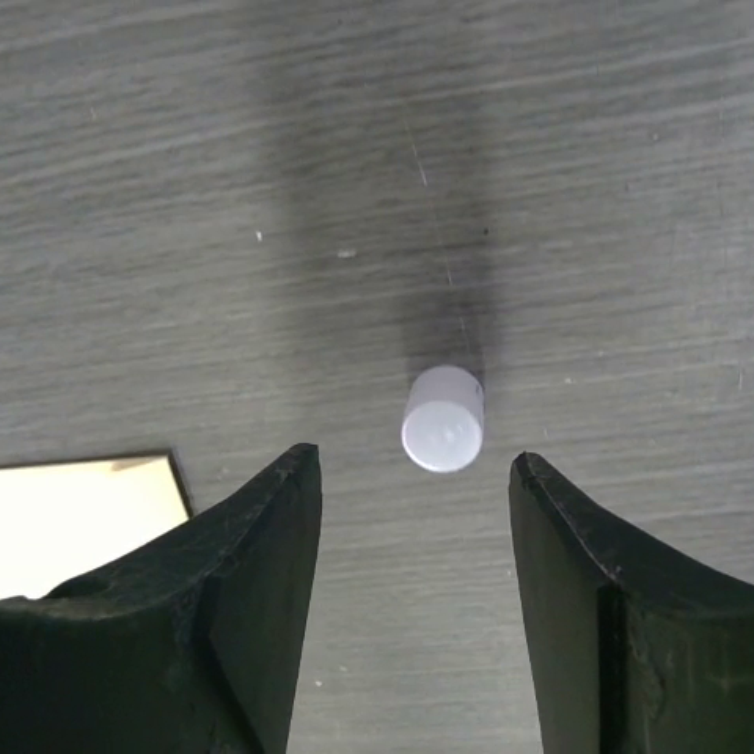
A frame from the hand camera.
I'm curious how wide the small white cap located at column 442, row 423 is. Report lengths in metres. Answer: That'd be about 0.018 metres.
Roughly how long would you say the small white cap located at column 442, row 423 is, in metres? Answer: About 0.027 metres, I think.
